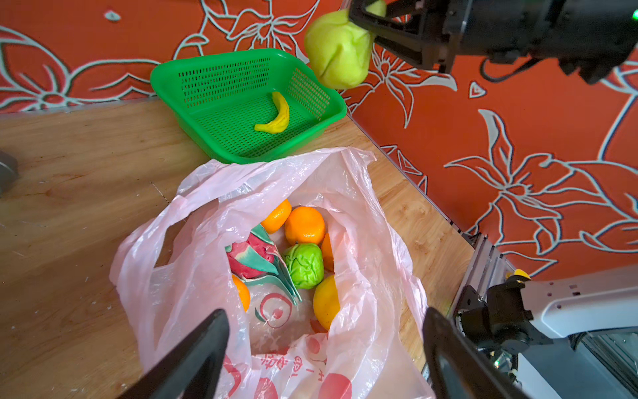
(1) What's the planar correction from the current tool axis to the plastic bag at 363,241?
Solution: right: 2.7 inches, down: 5.9 inches
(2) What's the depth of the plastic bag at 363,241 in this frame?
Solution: 14.8 inches
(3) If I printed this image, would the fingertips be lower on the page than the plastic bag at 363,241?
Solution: yes
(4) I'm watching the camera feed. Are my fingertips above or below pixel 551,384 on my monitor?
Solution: above
